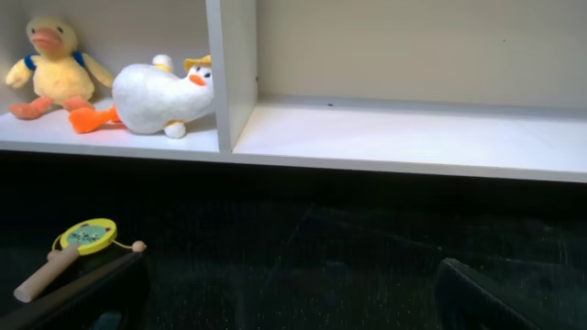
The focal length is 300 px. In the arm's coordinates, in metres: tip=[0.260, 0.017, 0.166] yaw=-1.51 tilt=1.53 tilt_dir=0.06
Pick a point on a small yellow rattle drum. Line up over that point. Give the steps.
Small yellow rattle drum: at (79, 243)
Where the gripper would land: below the image
Offset right in the image ~ -0.215 m
Offset up in the image ~ 0.143 m
Image right, in the arm's axes = (cos(yaw), sin(yaw)) = (cos(-1.51), sin(-1.51)) = (0.061, -0.998)
Image up, in the arm's axes = (-sin(yaw), cos(yaw)) = (0.998, 0.061)
Move = offset right * image right + offset up * image up = -0.215 * (0.061, -0.998) + 0.143 * (0.998, 0.061) = (0.130, 0.223) m
Target = tip + move = (0.260, 0.017) + (0.130, 0.223) = (0.390, 0.240) m
Distance to move = sqrt(0.130**2 + 0.223**2) = 0.258 m
Lined up before moving (within 0.02 m)? 0.258 >= 0.02, so no
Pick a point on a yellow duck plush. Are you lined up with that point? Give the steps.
Yellow duck plush: at (50, 68)
Where the gripper would land: below the image
Offset right in the image ~ -0.312 m
Offset up in the image ~ 0.315 m
Image right, in the arm's axes = (cos(yaw), sin(yaw)) = (cos(-1.51), sin(-1.51)) = (0.061, -0.998)
Image up, in the arm's axes = (-sin(yaw), cos(yaw)) = (0.998, 0.061)
Move = offset right * image right + offset up * image up = -0.312 * (0.061, -0.998) + 0.315 * (0.998, 0.061) = (0.295, 0.331) m
Target = tip + move = (0.260, 0.017) + (0.295, 0.331) = (0.555, 0.348) m
Distance to move = sqrt(0.295**2 + 0.331**2) = 0.443 m
Lined up (within 0.02 m)? 0.443 >= 0.02, so no
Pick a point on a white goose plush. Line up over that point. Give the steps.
White goose plush: at (165, 96)
Where the gripper would land: below the image
Offset right in the image ~ -0.137 m
Offset up in the image ~ 0.235 m
Image right, in the arm's axes = (cos(yaw), sin(yaw)) = (cos(-1.51), sin(-1.51)) = (0.061, -0.998)
Image up, in the arm's axes = (-sin(yaw), cos(yaw)) = (0.998, 0.061)
Move = offset right * image right + offset up * image up = -0.137 * (0.061, -0.998) + 0.235 * (0.998, 0.061) = (0.226, 0.151) m
Target = tip + move = (0.260, 0.017) + (0.226, 0.151) = (0.486, 0.168) m
Distance to move = sqrt(0.226**2 + 0.151**2) = 0.272 m
Lined up before moving (within 0.02 m)? 0.272 >= 0.02, so no
